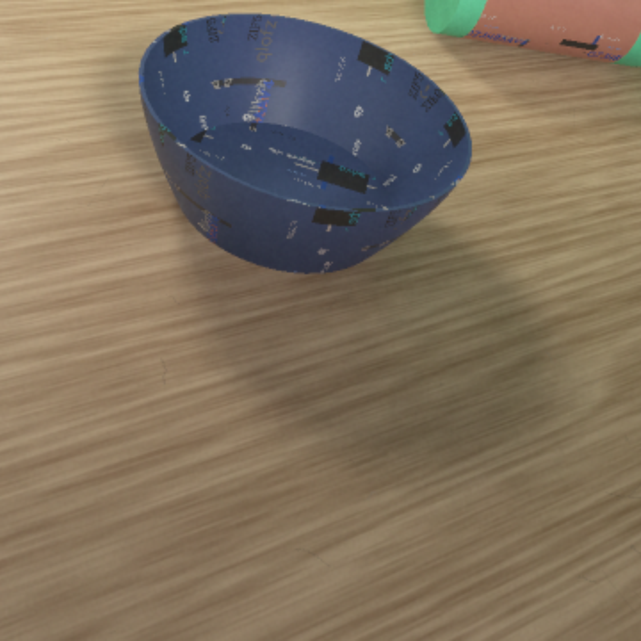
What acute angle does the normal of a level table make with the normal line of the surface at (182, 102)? 65°
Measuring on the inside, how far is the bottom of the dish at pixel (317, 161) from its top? 1.7 inches
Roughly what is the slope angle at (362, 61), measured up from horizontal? 73°
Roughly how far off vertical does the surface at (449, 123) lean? 16°
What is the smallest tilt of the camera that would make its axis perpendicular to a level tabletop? 48°
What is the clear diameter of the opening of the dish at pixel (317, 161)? 5.2 inches
